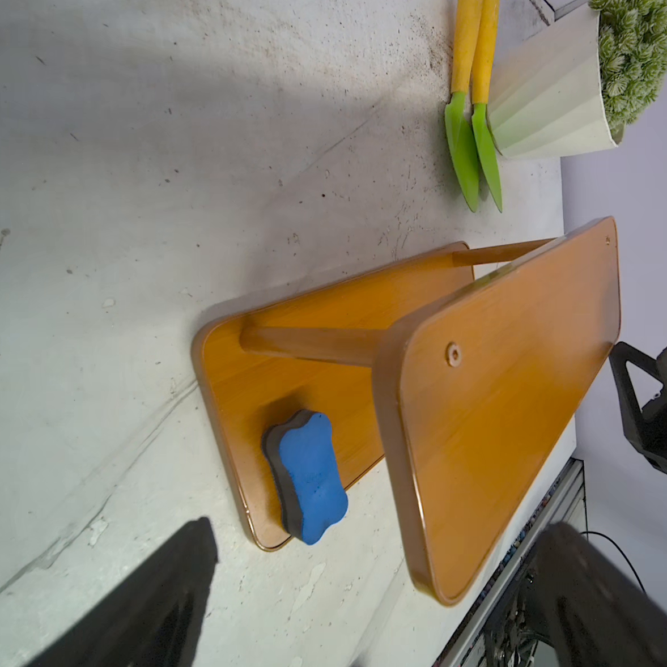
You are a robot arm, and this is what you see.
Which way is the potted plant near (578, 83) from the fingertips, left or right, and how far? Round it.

right 19 cm

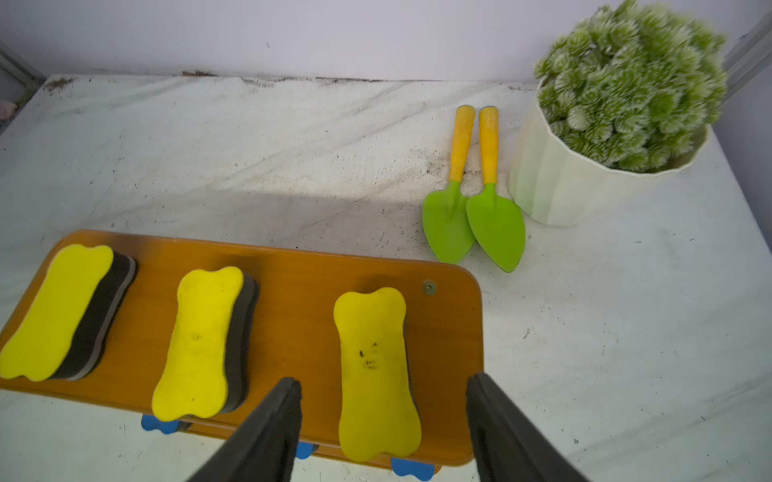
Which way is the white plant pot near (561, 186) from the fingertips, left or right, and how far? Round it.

right 17 cm

